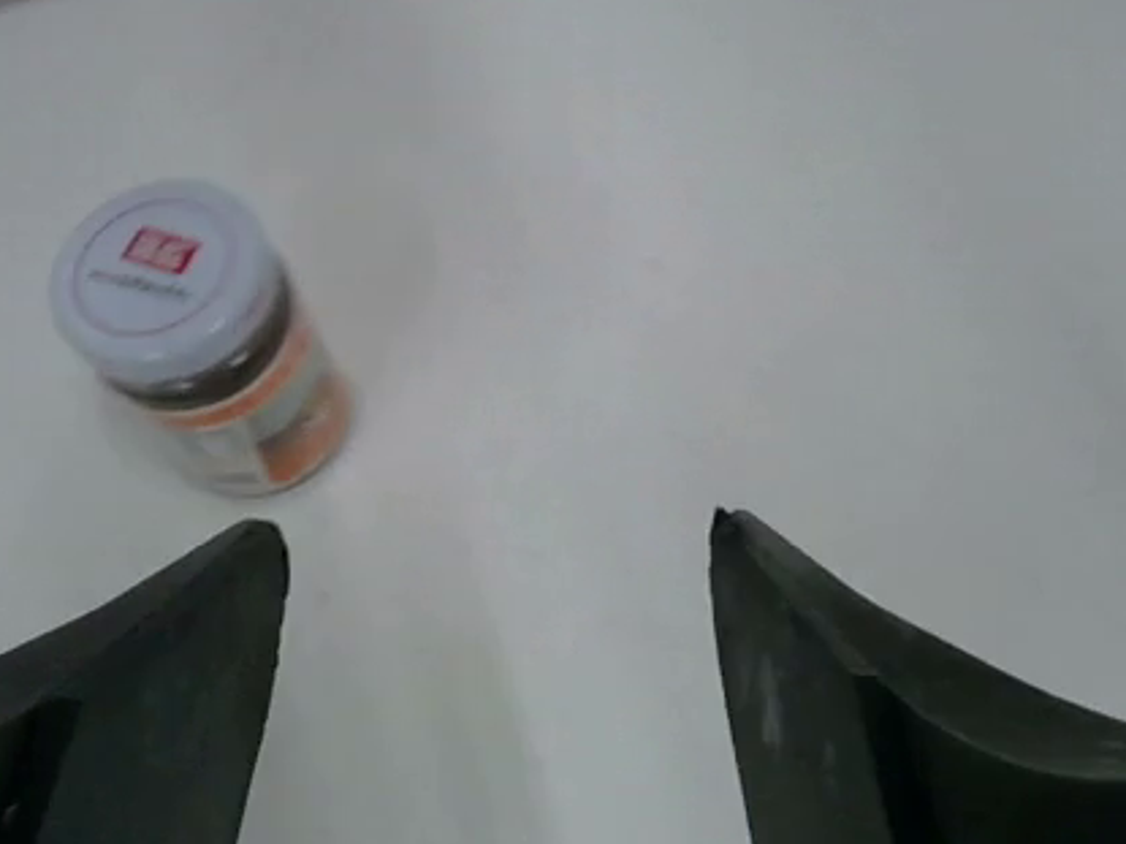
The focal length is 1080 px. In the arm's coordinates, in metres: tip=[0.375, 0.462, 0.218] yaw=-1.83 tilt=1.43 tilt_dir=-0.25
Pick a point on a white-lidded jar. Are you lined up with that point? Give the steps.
White-lidded jar: pixel (177, 299)
Spot straight below the gripper: (573, 805)
Error right in the image ≈ -0.098 m
Error up in the image ≈ 0.112 m
Image right, in the arm's axes = (cos(yaw), sin(yaw)) = (cos(-1.83), sin(-1.83)) = (-0.256, -0.967)
Image up, in the arm's axes = (-sin(yaw), cos(yaw)) = (0.967, -0.256)
Move = error right × image right + error up × image up = -0.098 × (-0.256, -0.967) + 0.112 × (0.967, -0.256) = (0.133, 0.066) m
Goal = tip + move = (0.375, 0.462) + (0.133, 0.066) = (0.508, 0.528) m
Distance to move = √(0.133² + 0.066²) = 0.148 m
Lined up (within 0.02 m)? 0.148 ≥ 0.02, so no
